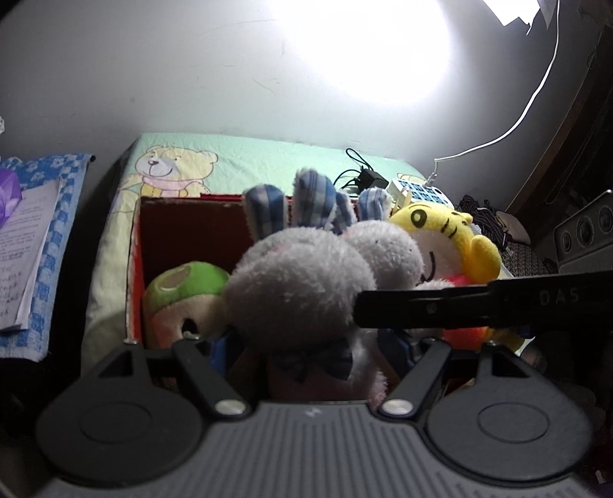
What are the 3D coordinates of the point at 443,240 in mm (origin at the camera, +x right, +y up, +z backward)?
(107, 12, -223)

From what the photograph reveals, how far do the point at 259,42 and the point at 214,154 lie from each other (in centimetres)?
25.6

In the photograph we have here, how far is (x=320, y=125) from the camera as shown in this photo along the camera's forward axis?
0.656 m

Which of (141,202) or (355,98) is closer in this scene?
(141,202)

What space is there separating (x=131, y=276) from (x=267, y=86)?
1.816 ft

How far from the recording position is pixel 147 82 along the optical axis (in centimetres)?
42.0

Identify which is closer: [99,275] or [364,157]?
[99,275]

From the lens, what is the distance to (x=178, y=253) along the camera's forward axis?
0.688 ft

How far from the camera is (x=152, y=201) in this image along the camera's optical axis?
17.8 centimetres

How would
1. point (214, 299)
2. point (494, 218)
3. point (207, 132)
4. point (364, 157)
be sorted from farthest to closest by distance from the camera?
point (494, 218) → point (364, 157) → point (207, 132) → point (214, 299)

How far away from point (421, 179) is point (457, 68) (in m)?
0.371

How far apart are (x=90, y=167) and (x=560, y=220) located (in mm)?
3091

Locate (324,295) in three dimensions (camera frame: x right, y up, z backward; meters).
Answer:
(0.004, -0.018, -0.126)

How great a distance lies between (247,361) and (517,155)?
141.6 cm

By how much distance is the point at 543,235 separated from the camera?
202.6 centimetres

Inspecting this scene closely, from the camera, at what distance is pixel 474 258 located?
0.697 feet

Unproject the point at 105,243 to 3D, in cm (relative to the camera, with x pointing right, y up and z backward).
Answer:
(-26.1, 1.3, -28.4)

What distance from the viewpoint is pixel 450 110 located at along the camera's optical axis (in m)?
0.743

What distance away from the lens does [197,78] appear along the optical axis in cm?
46.2

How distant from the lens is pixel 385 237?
0.192 m

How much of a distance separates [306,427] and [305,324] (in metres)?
0.072

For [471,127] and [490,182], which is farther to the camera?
[490,182]

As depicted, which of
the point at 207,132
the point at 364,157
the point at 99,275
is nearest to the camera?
the point at 99,275
